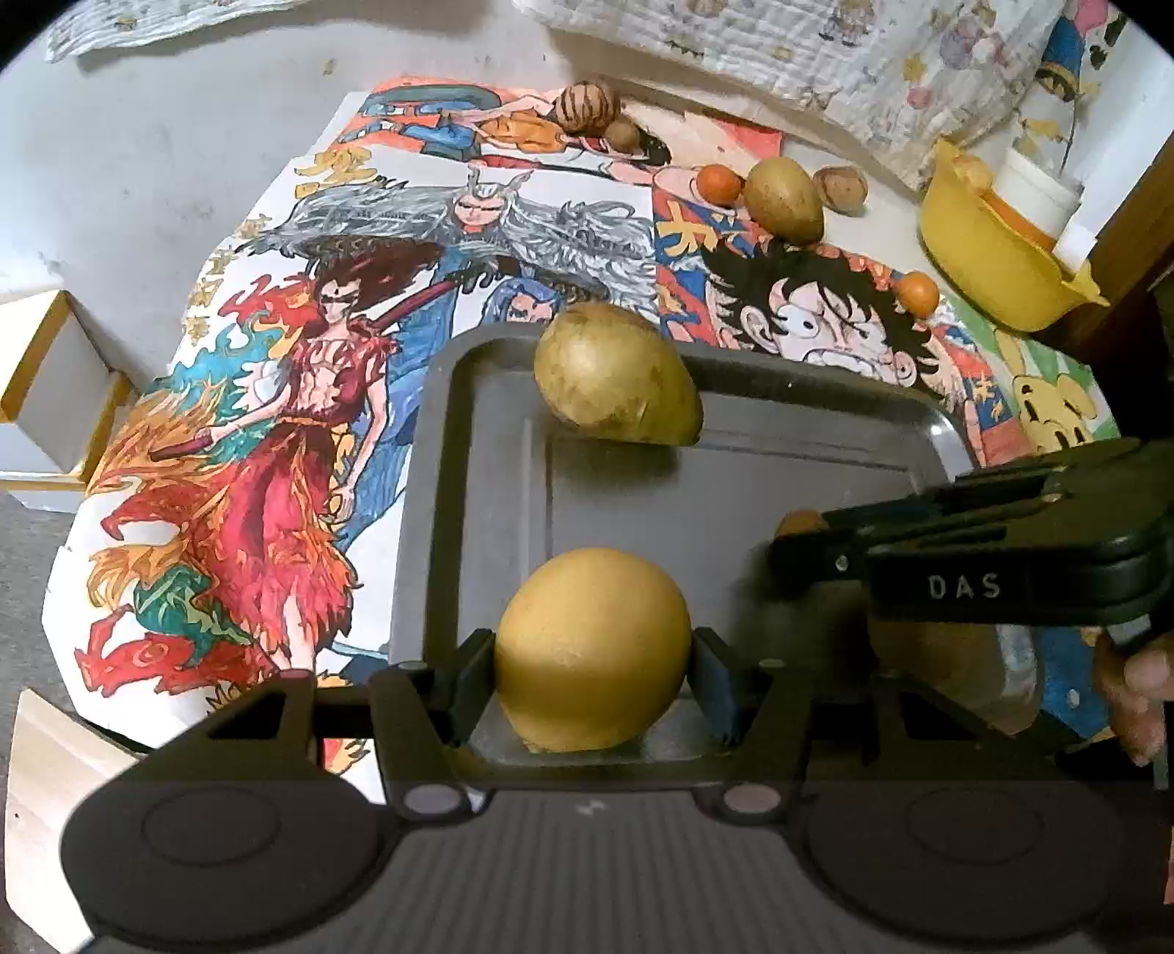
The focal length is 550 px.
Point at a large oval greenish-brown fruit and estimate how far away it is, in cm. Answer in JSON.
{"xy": [613, 374], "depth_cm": 20.0}
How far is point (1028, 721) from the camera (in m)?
0.192
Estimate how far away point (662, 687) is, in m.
0.133
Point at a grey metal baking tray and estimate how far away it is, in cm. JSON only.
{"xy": [434, 514], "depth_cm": 19.1}
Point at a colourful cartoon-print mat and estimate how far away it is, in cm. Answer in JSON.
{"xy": [279, 456], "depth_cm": 20.4}
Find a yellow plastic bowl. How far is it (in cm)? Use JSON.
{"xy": [984, 257], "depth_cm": 33.7}
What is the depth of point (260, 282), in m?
0.226
